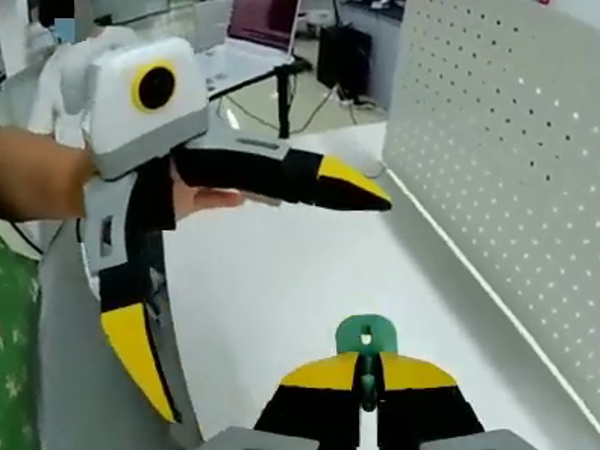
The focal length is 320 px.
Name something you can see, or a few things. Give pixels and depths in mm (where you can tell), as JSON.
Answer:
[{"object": "white tabletop", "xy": [318, 285], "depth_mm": 433}, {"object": "green hook assembly", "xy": [365, 337]}, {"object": "pegboard", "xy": [561, 209], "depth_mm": 249}]

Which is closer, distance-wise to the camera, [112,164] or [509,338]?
[112,164]

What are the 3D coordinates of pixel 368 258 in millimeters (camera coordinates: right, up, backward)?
(100, -49, -459)

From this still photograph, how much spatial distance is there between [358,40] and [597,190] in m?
2.491

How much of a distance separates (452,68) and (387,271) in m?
0.297

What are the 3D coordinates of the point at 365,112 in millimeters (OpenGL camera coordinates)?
(496, 879, -2362)

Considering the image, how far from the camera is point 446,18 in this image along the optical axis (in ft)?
1.051

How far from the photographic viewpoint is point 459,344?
1.149 ft

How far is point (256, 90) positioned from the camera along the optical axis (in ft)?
8.716

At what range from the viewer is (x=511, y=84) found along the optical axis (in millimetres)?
266

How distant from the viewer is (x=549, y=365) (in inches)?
11.74

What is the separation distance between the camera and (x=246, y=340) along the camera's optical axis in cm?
38.1

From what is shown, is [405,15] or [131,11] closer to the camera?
[405,15]

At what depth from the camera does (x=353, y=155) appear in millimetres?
641

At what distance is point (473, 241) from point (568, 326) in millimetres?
187

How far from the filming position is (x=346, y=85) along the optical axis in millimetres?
2464

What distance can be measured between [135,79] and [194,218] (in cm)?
41.3

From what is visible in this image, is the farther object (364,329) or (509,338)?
(509,338)
